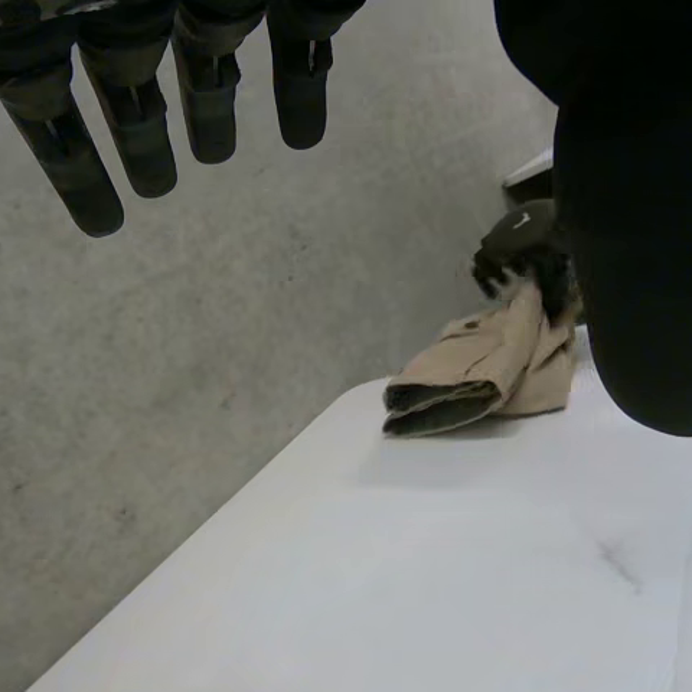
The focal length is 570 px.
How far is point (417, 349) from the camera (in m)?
1.149
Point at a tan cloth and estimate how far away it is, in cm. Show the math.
Pixel: (500, 361)
Endpoints: (401, 372), (571, 340)
Span in pixels = √((571 - 401)² + (372 - 340)²) = 173 px
Physical span ≈ 18.4 cm
Distance from the camera = focal length · physical span / span in pixels = 570 · 18.4 / 173 = 60.6 cm
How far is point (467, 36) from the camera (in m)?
1.690
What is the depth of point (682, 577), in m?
0.302
